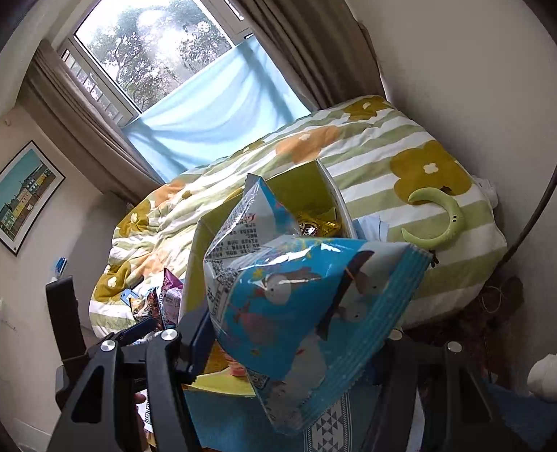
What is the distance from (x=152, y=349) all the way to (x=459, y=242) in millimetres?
575

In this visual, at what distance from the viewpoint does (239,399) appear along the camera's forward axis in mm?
264

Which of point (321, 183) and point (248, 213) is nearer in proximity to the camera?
point (248, 213)

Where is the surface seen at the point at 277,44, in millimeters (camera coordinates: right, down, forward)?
(-6, -941, 869)

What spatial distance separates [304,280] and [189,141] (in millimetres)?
1628

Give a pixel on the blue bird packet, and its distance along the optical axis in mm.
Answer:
(308,302), 68 mm

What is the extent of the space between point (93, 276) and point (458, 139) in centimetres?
202.0

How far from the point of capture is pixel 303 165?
13.61 inches

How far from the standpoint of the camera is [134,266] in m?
1.020

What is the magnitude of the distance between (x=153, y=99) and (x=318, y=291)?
67.34 inches

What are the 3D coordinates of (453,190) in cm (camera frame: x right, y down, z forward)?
(47.3, -10.1, 46.1)

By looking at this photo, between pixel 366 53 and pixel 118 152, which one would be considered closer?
pixel 366 53

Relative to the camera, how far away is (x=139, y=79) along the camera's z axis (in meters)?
1.084

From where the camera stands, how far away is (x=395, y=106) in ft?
3.230

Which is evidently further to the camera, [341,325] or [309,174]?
[309,174]

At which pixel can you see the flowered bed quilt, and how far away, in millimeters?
(370, 150), 723 millimeters

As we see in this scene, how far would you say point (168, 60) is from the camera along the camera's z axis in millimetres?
1041

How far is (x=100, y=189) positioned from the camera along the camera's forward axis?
1408 mm

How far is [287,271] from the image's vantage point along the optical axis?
7.3 cm
